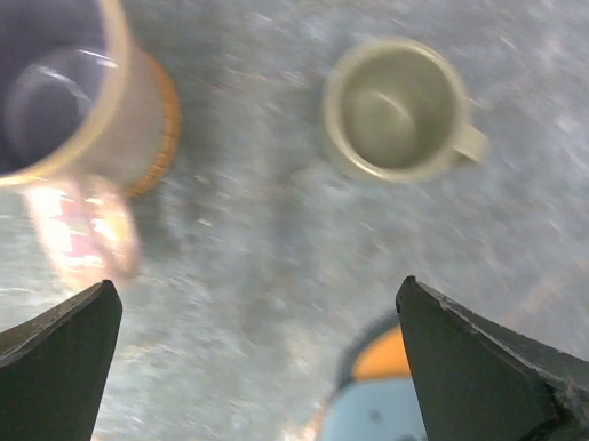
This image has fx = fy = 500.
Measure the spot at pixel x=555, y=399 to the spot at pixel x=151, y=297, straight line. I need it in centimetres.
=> 23.0
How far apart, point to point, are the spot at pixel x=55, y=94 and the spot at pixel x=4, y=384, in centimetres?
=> 22.7
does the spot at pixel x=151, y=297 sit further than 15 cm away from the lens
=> yes
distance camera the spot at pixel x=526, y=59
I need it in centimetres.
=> 30.2
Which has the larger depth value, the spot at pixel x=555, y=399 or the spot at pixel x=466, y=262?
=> spot at pixel x=466, y=262
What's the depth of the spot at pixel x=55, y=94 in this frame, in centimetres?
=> 26.7
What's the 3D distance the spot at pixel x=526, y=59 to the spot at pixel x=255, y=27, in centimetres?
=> 16.1
